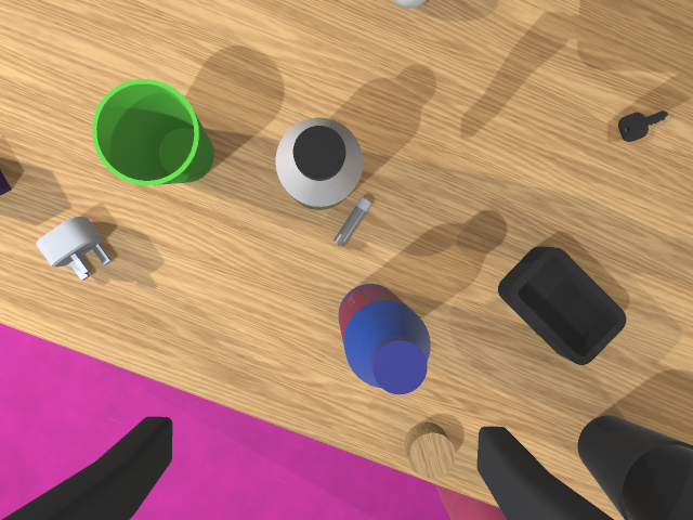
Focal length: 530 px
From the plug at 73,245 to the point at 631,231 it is 46.4 cm.
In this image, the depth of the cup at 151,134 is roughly 41.6 cm.
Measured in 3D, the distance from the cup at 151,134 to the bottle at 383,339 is 25.2 cm.
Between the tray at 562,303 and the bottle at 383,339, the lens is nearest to the bottle.
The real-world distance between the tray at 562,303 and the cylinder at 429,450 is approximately 17.1 cm.
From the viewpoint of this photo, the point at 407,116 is 45.1 cm away.
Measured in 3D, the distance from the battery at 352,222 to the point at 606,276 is 23.0 cm.
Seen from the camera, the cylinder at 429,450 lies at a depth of 44.5 cm.
